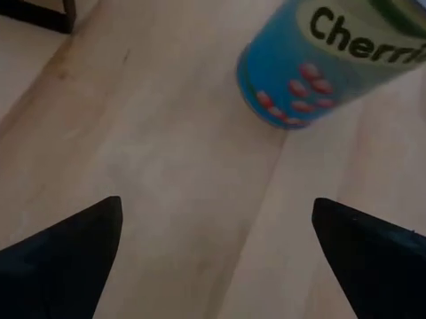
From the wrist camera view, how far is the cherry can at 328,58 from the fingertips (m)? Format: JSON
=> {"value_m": 0.077}
